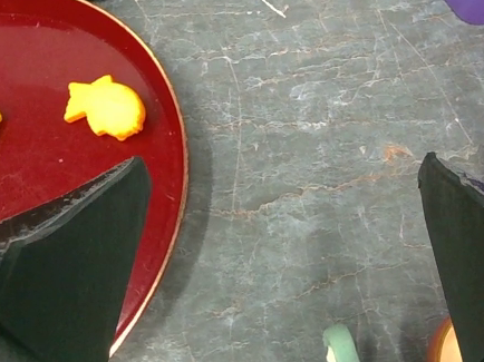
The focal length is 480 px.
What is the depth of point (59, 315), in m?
0.090
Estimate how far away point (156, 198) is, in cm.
30.5
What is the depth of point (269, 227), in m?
0.303
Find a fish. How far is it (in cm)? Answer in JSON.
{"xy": [105, 101], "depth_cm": 31.2}
